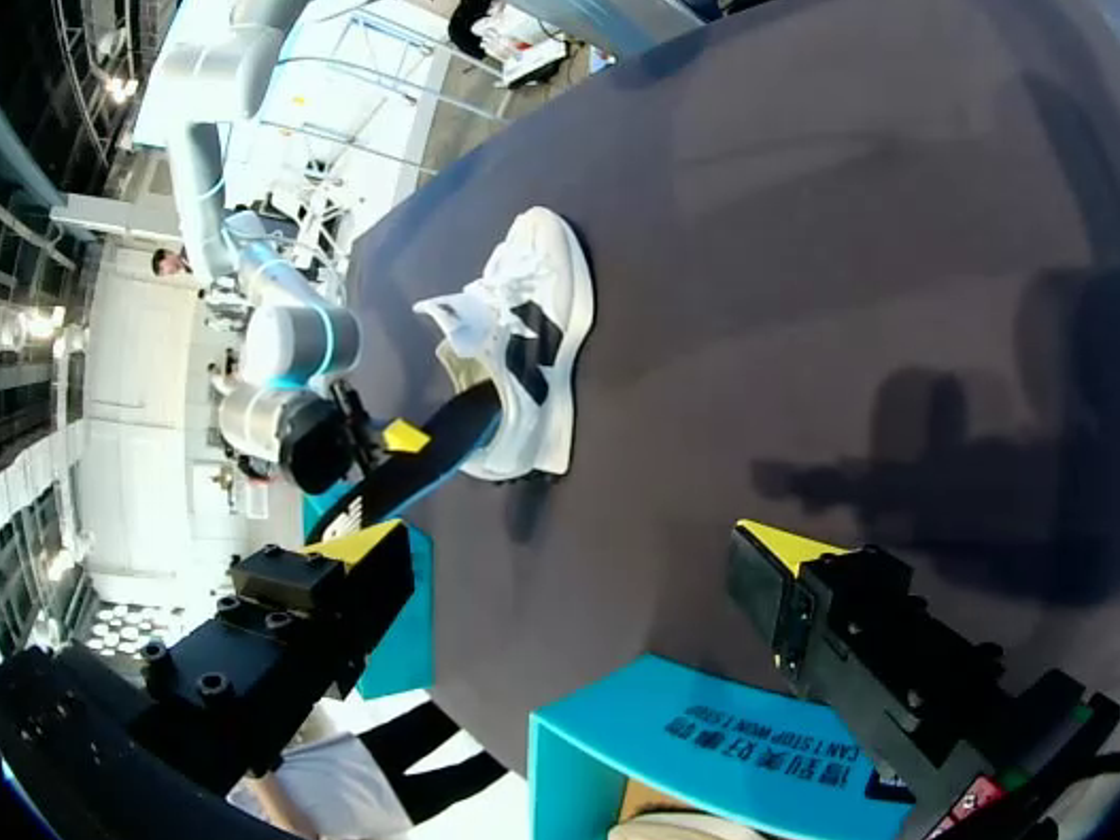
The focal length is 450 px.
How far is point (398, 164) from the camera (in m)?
2.839
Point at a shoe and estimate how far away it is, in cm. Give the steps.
Position in the image: (517, 328)
Edge pixels: (491, 254), (556, 472)
Size in pixels = sqrt((556 - 491)**2 + (472 - 254)**2) = 227 px
Real size ~ 22.8 cm
Distance from the camera = focal length * real size / size in pixels = 450 * 22.8 / 227 = 45.2 cm
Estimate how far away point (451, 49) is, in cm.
188.4
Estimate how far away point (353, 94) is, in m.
3.109
